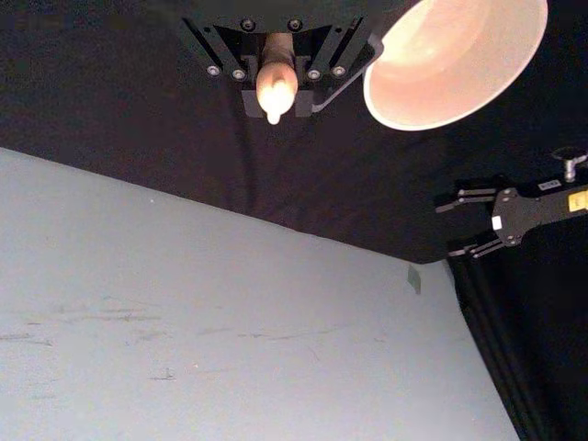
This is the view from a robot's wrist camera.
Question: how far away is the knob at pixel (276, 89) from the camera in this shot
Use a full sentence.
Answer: Relative to the camera, the knob at pixel (276, 89) sits at a depth of 13.3 cm.

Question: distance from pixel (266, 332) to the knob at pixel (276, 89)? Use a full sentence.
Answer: In the real scene, pixel (266, 332) and the knob at pixel (276, 89) are separated by 39.1 cm, point to point.

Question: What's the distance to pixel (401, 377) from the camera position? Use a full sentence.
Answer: From the viewpoint of this photo, pixel (401, 377) is 62.4 cm away.

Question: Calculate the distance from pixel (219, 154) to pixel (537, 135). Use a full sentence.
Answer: The real-world distance between pixel (219, 154) and pixel (537, 135) is approximately 42.6 cm.

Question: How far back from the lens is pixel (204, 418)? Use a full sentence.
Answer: The distance from the camera to pixel (204, 418) is 36.5 cm.

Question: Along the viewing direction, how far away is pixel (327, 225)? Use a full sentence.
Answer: The camera sees pixel (327, 225) at a depth of 60.8 cm.

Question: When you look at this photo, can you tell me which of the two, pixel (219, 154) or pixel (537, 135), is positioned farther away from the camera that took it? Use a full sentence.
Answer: Comparing how far pixel (219, 154) and pixel (537, 135) are from the camera, the farther is pixel (537, 135).

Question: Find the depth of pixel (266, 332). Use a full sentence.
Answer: The z-distance from the camera to pixel (266, 332) is 47.2 cm.

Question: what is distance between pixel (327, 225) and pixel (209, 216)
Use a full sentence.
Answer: The segment joining pixel (327, 225) and pixel (209, 216) has a length of 20.5 cm.

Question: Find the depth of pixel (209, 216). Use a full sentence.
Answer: The distance from the camera to pixel (209, 216) is 49.7 cm.

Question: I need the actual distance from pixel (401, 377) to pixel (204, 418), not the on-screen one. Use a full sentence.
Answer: Going straight from pixel (401, 377) to pixel (204, 418) covers 38.5 cm.

